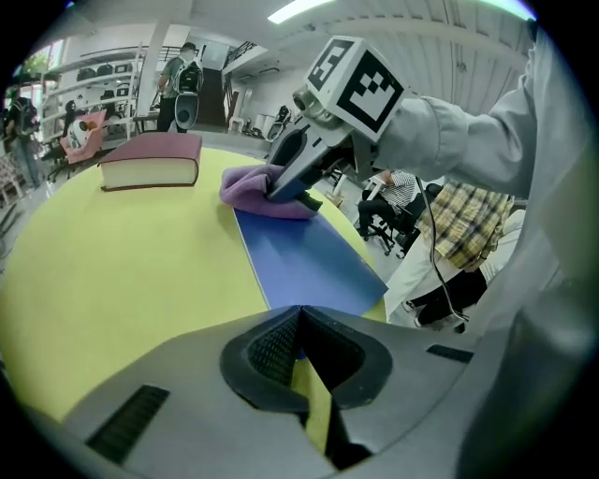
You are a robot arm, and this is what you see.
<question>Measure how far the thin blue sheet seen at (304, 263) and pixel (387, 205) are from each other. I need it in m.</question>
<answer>2.103 m</answer>
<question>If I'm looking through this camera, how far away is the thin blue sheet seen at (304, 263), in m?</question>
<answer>0.155 m</answer>
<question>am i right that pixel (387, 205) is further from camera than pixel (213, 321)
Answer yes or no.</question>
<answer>yes</answer>
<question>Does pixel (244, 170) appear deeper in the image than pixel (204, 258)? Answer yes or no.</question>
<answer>yes</answer>
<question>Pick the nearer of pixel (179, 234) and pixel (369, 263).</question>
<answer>pixel (179, 234)</answer>
